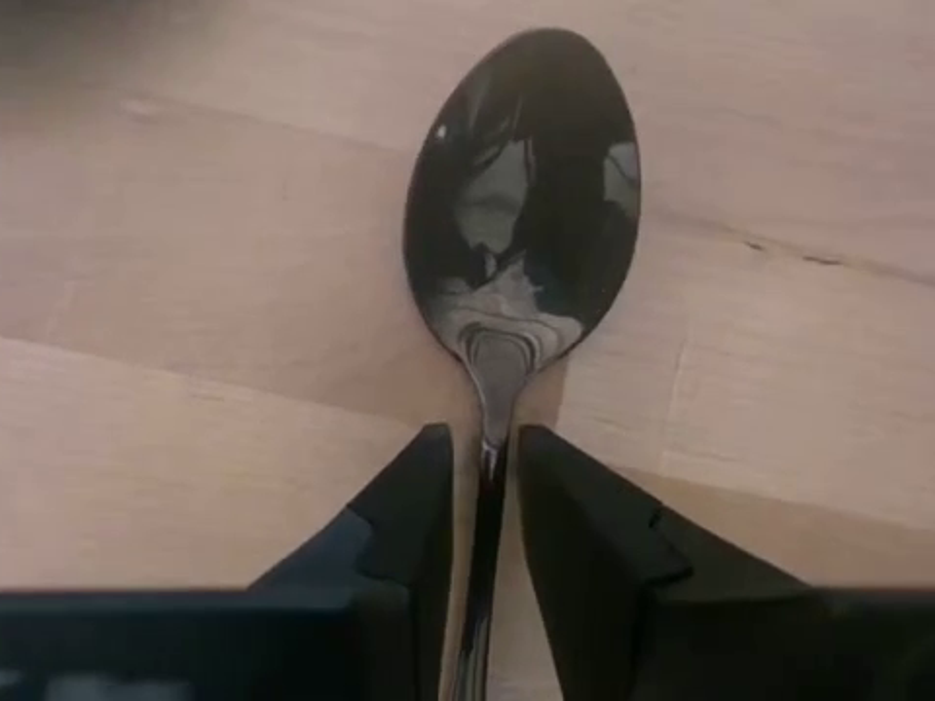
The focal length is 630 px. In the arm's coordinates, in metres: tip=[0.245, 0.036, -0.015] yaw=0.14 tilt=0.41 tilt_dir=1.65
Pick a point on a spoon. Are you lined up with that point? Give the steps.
Spoon: pixel (521, 195)
Going straight down, the gripper lands at: (498, 457)
Error right in the picture ≈ 0.002 m
Error up in the picture ≈ 0.040 m
Picture right, in the arm's axes = (cos(yaw), sin(yaw)) = (cos(0.14), sin(0.14)) = (0.990, 0.140)
Picture up, in the arm's axes = (-sin(yaw), cos(yaw)) = (-0.140, 0.990)
Move = error right * picture right + error up * picture up = 0.002 * (0.990, 0.140) + 0.040 * (-0.140, 0.990) = (-0.004, 0.040) m
New position = tip + move = (0.245, 0.036) + (-0.004, 0.040) = (0.241, 0.076) m
Distance to move = sqrt((-0.004)^2 + 0.040^2) = 0.040 m
Lined up (within 0.02 m)? 0.040 >= 0.02, so no
